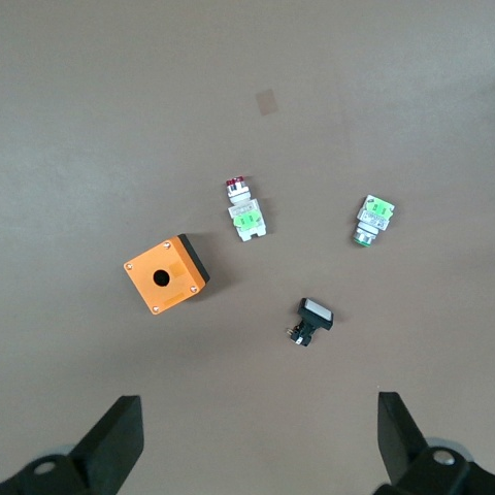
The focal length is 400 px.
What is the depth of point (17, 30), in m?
0.513
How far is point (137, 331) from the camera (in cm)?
58.6
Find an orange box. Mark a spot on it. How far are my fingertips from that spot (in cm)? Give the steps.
Where the fingertips would meet: at (262, 403), depth ≈ 16.4 cm
Orange box: at (168, 273), depth ≈ 50.3 cm
Forward = object depth - fingertip depth = 50.3 - 16.4 = 33.9 cm
Right of the fingertips ≈ -14.0 cm
Down from the fingertips ≈ -3.5 cm
Total distance = √(forward² + right² + down²) = √(33.9² + (-14.0)² + (-3.5)²) = 36.8 cm
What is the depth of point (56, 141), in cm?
53.8
